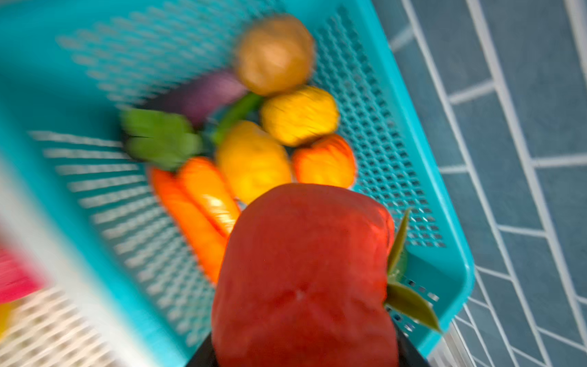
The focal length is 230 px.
So how far away from us is the brown potato located at (x=275, y=54) in this picture? Give it in meters. 0.200m
Between pixel (x=464, y=78) and the red pepper located at (x=306, y=277), what's closest to the camera? The red pepper located at (x=306, y=277)
Say the depth of pixel (x=109, y=250). Give it in meters. 0.136m
Which one is less deep in the scene, pixel (x=540, y=77) or pixel (x=335, y=260)? Pixel (x=335, y=260)
If I'm looking through this camera, how far away is pixel (x=184, y=80)? Give it in meters. 0.223m
the depth at pixel (x=489, y=342)? Give it in meters. 0.315m
Please tell me the depth of pixel (x=431, y=286) as seen from the camera. Give it in meters. 0.253m
Straight-line distance, the brown potato located at (x=275, y=54) to the red pepper located at (x=306, y=277)? Give it in meters. 0.186m
